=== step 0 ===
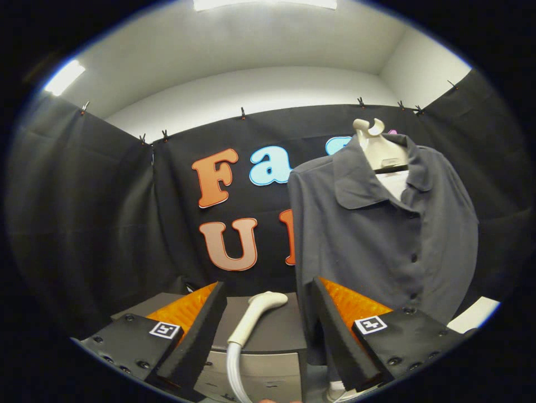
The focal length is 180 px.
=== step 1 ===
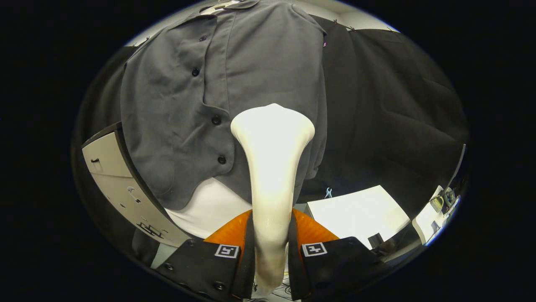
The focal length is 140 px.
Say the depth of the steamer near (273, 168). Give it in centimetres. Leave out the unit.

12.9

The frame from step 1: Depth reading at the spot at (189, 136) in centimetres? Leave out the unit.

21.1

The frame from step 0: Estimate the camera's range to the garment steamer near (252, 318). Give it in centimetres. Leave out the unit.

34.2

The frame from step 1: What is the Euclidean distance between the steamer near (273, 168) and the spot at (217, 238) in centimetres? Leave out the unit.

8.7

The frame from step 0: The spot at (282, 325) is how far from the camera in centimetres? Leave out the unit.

33.8

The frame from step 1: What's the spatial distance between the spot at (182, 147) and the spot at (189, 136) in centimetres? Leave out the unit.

2.7

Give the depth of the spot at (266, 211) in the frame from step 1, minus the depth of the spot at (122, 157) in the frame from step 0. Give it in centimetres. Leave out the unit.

-70.4

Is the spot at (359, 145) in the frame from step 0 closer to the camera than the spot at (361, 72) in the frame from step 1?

Yes.

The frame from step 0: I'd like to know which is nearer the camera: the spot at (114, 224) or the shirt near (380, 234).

shirt near (380, 234)

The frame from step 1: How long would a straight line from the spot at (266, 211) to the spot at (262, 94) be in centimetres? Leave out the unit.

20.0

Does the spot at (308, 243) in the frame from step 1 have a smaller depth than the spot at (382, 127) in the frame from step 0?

Yes.

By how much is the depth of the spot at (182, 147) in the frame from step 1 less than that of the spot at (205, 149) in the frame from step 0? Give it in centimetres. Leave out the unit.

87.9

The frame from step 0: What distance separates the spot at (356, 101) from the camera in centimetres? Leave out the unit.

109.0

